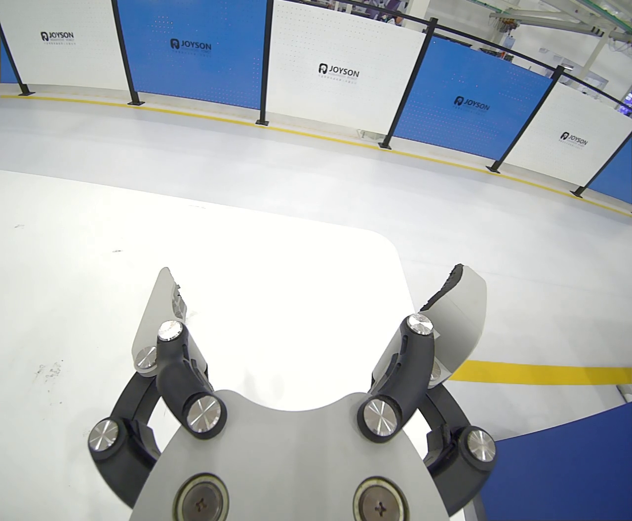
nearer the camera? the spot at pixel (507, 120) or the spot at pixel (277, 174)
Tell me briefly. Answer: Looks like the spot at pixel (277, 174).
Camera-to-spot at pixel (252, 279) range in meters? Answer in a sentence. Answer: It's roughly 0.3 m from the lens.
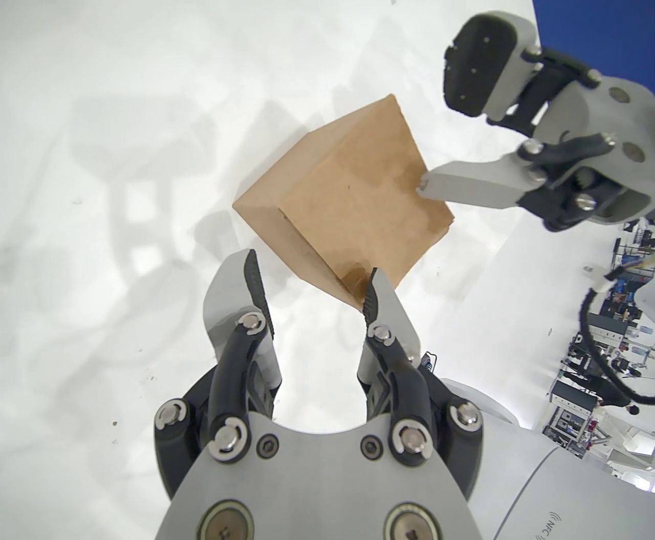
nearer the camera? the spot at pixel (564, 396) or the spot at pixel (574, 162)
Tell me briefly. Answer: Looks like the spot at pixel (574, 162).
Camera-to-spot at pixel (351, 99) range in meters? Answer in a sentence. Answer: It's roughly 0.2 m from the lens.
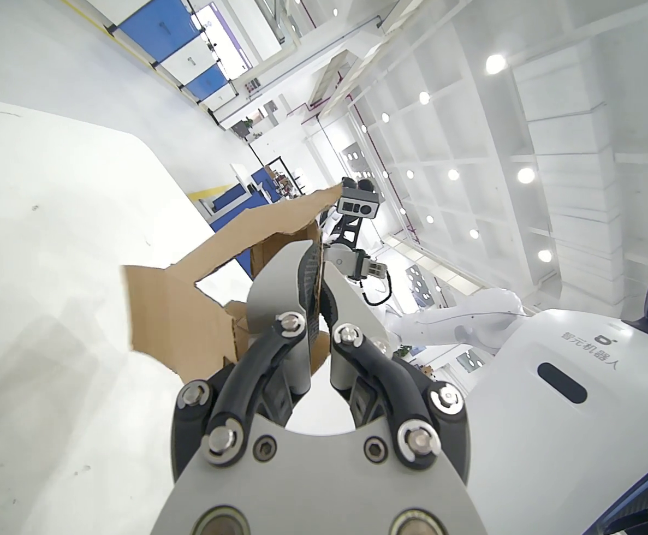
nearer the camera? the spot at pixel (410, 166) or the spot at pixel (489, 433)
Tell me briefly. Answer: Looks like the spot at pixel (489, 433).
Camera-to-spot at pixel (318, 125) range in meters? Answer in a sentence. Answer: It's roughly 6.8 m from the lens.
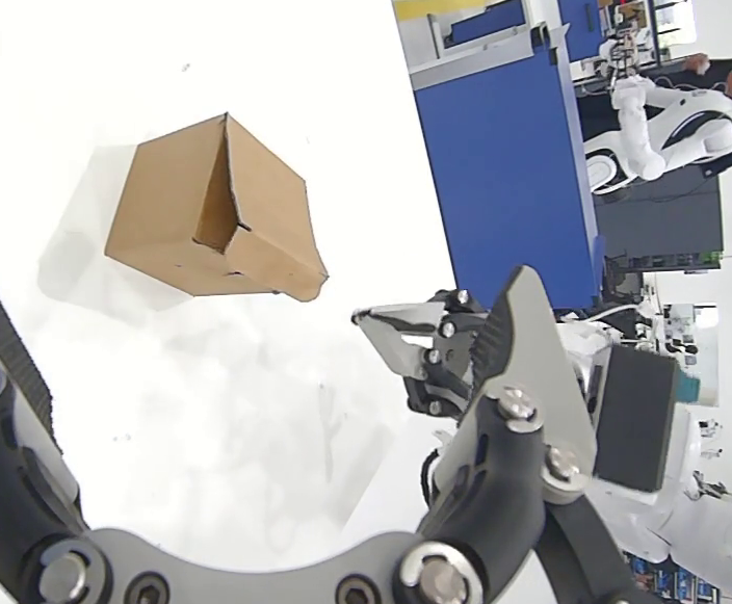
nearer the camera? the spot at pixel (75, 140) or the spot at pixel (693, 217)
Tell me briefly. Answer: Looks like the spot at pixel (75, 140).
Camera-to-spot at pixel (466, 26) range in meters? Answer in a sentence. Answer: It's roughly 2.9 m from the lens.
